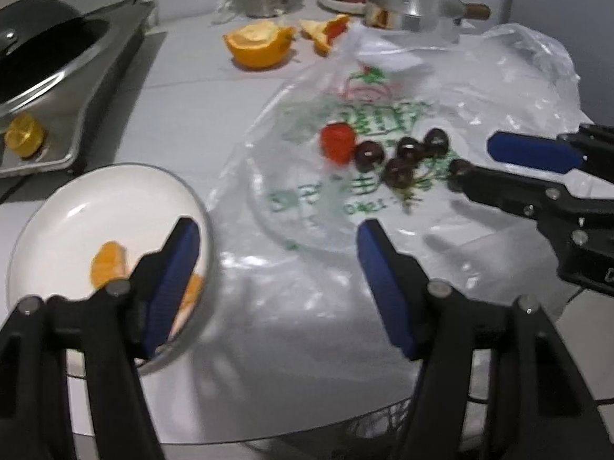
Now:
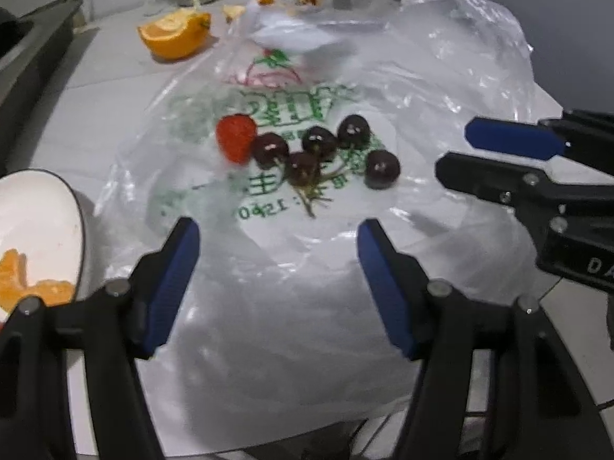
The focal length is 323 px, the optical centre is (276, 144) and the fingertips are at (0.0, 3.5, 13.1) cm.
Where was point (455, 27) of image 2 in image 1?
[518, 56]
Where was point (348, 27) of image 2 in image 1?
[428, 51]
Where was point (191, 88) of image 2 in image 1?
[299, 97]
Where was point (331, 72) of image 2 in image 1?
[411, 90]
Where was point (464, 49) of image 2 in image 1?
[525, 76]
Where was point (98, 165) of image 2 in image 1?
[195, 163]
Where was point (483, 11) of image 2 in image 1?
[543, 45]
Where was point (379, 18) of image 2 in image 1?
[452, 44]
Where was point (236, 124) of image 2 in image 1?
[341, 132]
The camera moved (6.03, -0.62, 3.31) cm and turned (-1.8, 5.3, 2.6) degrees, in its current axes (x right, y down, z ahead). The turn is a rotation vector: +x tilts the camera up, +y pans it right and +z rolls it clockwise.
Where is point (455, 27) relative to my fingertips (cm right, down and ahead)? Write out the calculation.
In image 1: (518, 56)
Lens distortion: too large to triangulate
Depth by eye ≈ 22.5 cm
Right of the camera ≈ 14.9 cm
Down from the camera ≈ -9.7 cm
Offset = (right, down, depth) - fingertips = (14.9, -9.7, 22.5) - (0.0, 3.5, 13.1) = (14.9, -13.2, 9.4) cm
Would the fingertips close on that exact spot? no
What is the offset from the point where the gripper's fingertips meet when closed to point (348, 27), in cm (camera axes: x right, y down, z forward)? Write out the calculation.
In image 1: (428, 51)
Lens distortion: too large to triangulate
Depth by eye ≈ 25.2 cm
Right of the camera ≈ 6.0 cm
Down from the camera ≈ -9.8 cm
Offset = (right, down, depth) - fingertips = (6.0, -9.8, 25.2) - (0.0, 3.5, 13.1) = (6.0, -13.3, 12.1) cm
Would the fingertips close on that exact spot? no
